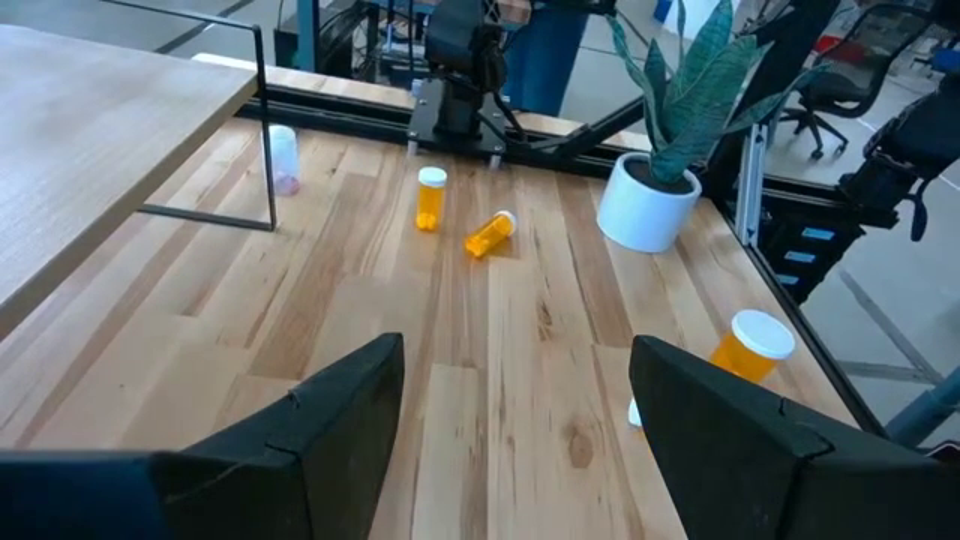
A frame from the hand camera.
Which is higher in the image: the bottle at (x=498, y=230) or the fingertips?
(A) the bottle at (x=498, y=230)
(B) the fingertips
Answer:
A
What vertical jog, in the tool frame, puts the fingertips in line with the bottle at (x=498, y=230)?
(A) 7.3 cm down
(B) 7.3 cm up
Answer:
A
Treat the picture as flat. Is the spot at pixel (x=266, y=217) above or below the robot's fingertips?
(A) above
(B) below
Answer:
A
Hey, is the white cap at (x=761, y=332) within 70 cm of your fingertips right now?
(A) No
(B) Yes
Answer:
B
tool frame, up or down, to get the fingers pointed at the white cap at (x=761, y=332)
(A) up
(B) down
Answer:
B
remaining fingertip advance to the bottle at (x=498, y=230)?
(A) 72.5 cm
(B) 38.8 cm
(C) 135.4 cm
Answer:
B
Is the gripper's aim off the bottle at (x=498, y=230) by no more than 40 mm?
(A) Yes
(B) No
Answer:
B
